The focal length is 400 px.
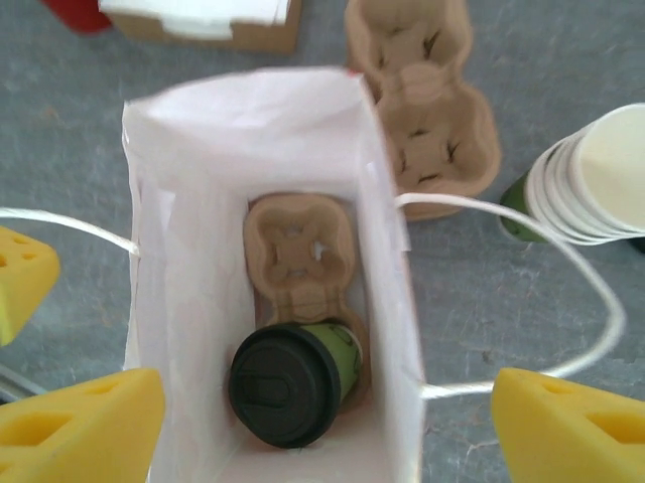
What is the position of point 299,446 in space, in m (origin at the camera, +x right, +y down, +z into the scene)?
(-0.019, 0.148, 0.279)

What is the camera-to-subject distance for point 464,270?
424mm

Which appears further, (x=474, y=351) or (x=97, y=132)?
(x=97, y=132)

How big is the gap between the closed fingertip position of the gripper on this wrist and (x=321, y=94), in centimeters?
14.3

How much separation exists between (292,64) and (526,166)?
11.44 inches

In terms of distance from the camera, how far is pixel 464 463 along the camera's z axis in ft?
1.312

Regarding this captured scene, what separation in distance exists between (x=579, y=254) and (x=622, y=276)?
0.163 feet

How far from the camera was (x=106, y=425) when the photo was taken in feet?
0.231

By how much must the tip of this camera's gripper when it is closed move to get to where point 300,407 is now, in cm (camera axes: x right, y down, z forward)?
(-1.8, 8.1, 17.7)

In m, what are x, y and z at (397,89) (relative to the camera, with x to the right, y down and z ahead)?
(0.063, -0.132, 0.346)

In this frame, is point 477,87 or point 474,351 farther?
point 477,87

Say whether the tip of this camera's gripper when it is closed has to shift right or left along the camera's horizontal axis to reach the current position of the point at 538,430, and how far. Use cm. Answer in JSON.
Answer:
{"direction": "right", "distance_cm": 4.0}

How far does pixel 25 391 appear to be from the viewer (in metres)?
0.420

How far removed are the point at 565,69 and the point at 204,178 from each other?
0.427 meters

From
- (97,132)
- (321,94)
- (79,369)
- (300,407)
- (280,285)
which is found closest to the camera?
(321,94)

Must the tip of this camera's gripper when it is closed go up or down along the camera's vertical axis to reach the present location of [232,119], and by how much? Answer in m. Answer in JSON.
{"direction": "up", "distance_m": 0.097}

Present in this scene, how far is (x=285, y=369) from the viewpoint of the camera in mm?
276

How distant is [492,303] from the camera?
1.373 feet

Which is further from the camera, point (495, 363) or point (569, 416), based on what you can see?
point (495, 363)

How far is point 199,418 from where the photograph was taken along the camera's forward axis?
24.3 cm

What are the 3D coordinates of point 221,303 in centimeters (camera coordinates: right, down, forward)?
(-8.1, 5.0, 30.2)

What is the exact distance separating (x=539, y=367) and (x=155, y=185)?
0.406 meters

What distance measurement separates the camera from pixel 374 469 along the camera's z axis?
249 millimetres

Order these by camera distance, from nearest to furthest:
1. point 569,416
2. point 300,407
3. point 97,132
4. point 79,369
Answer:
point 569,416 → point 300,407 → point 79,369 → point 97,132

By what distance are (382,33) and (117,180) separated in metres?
0.332

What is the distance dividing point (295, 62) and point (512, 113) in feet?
0.837

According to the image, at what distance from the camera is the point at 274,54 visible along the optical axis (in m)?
0.461
